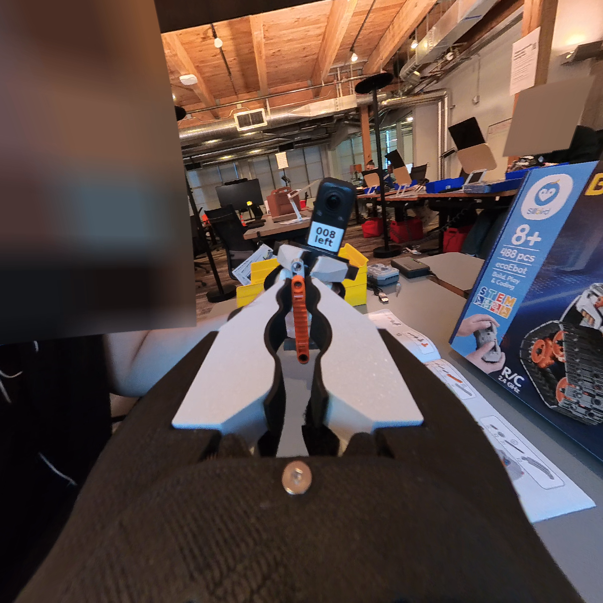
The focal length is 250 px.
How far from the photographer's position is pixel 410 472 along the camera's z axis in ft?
0.167

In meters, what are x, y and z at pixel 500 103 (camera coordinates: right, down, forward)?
(3.551, -3.534, 4.508)

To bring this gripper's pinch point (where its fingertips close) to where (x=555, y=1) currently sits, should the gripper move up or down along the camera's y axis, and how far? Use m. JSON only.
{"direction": "up", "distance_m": 2.642}

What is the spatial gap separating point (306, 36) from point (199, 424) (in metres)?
6.198

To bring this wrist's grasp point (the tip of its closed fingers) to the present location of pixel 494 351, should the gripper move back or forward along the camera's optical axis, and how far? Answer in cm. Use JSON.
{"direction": "forward", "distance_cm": 13.1}

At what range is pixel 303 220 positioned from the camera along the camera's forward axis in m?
1.822

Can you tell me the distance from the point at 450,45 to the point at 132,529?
607.5 centimetres

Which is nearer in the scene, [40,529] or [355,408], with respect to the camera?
[355,408]

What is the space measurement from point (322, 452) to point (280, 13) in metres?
5.518

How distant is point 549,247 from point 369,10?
19.158 feet

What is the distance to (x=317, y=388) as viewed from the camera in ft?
0.241

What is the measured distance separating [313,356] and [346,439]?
1.161 ft

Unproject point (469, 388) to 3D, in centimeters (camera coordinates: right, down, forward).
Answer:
(19.8, 10.2, 29.7)

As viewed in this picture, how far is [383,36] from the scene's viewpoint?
4.725 metres

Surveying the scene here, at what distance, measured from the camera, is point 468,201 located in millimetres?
2180

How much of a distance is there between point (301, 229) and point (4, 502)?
1.692 meters

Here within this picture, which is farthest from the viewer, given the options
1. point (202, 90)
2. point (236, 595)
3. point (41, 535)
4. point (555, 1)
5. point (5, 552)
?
point (202, 90)

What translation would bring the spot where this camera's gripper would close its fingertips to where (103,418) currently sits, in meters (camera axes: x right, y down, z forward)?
(-0.240, 0.156, 0.156)

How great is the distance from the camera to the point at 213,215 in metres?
2.085

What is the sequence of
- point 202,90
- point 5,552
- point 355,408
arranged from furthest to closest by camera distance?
point 202,90 > point 5,552 > point 355,408

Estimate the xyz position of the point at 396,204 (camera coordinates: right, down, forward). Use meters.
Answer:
(1.303, -1.320, 3.459)

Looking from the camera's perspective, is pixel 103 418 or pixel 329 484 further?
pixel 103 418

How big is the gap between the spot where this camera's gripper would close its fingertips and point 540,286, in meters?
0.254

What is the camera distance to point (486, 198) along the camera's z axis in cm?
194.6

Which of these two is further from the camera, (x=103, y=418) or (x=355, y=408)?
(x=103, y=418)

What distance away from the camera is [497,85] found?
4.509 m

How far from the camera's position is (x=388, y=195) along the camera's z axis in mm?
3871
